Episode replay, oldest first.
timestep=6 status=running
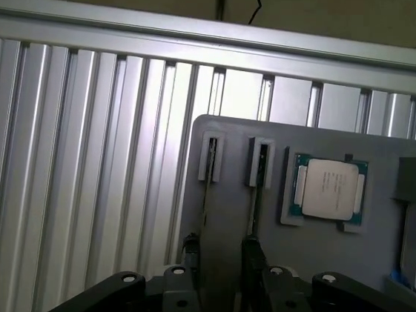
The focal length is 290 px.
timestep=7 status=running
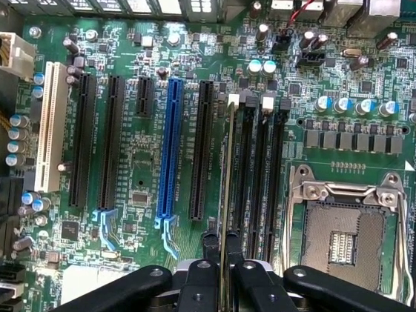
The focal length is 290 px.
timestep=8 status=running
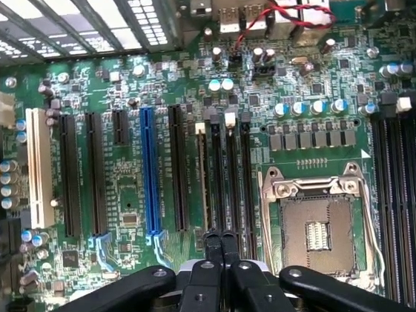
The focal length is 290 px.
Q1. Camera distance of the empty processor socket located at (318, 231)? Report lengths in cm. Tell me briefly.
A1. Close to 20.9 cm.

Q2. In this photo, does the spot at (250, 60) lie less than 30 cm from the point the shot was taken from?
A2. Yes.

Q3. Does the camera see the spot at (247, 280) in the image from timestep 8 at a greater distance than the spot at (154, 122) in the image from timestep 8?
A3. No.

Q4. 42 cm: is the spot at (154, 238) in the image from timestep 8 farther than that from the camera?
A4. No.

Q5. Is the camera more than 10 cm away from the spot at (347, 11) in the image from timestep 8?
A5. Yes.

